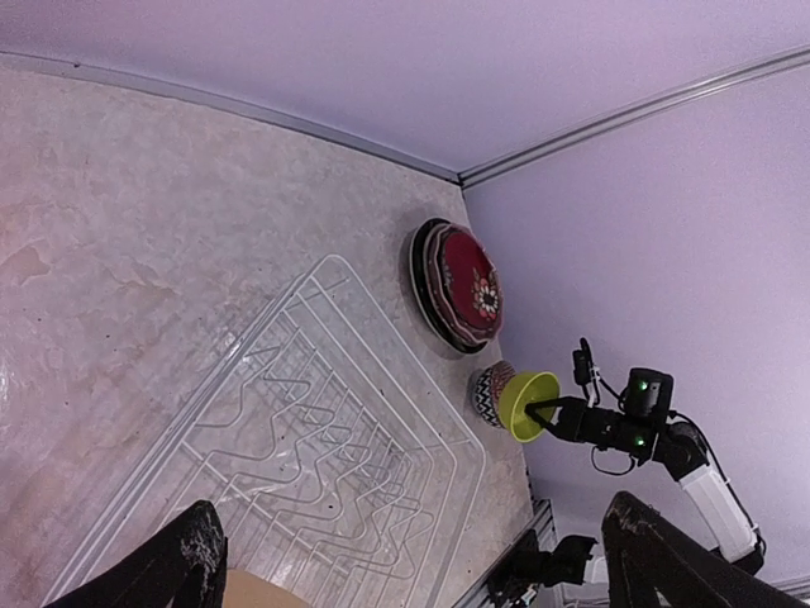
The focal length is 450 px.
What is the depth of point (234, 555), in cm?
34.5
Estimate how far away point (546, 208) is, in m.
0.88
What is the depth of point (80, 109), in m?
0.32
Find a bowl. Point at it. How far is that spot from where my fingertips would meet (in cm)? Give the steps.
Where the fingertips would meet: at (412, 526), depth: about 9.4 cm
Bowl: at (529, 386), depth: about 68.2 cm
Forward = object depth - fingertip depth = 68.2 - 9.4 = 58.8 cm
Right of the fingertips: about 19.3 cm
Down from the fingertips: about 7.9 cm
Distance = sqrt(forward^2 + right^2 + down^2) = sqrt(58.8^2 + 19.3^2 + 7.9^2) = 62.4 cm
